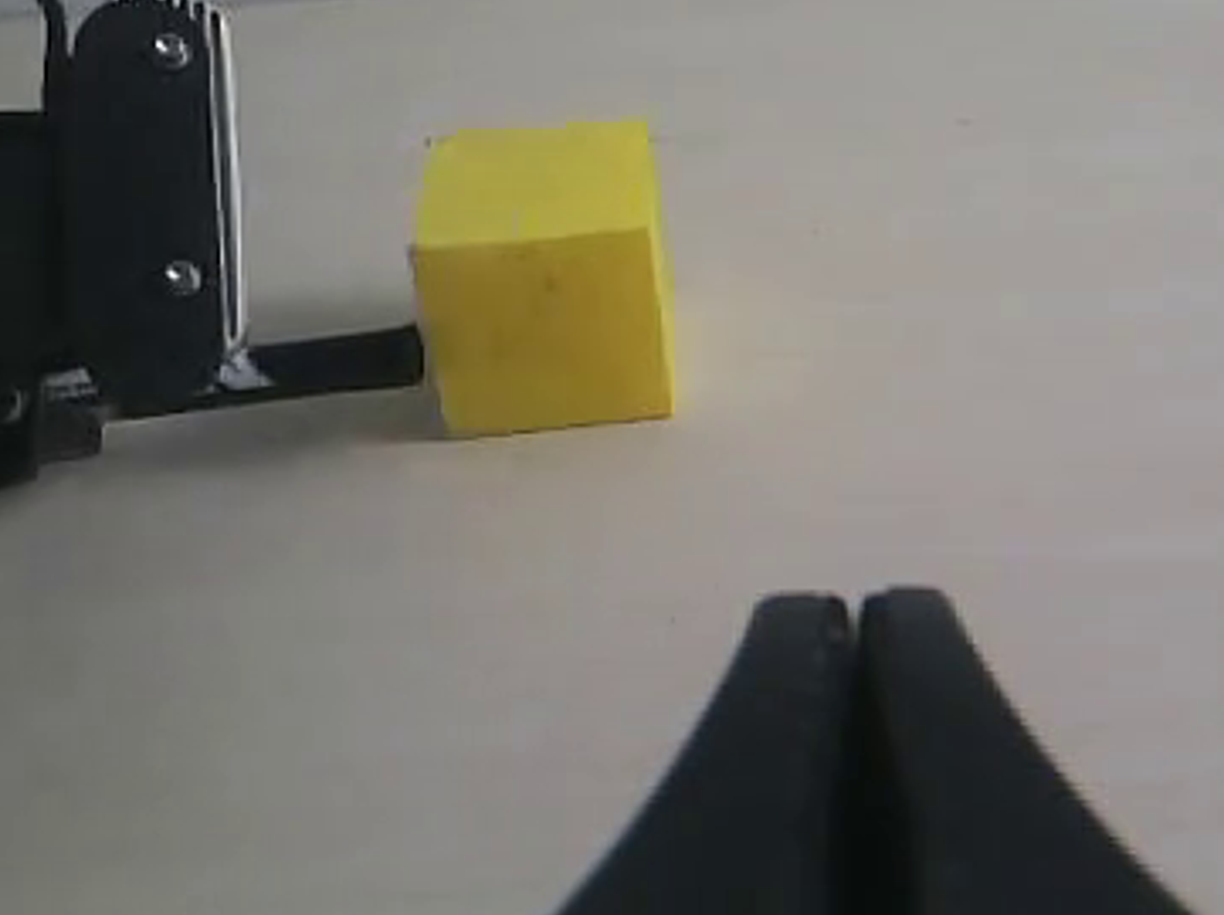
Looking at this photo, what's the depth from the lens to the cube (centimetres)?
40 centimeters
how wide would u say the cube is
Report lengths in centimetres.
6 centimeters
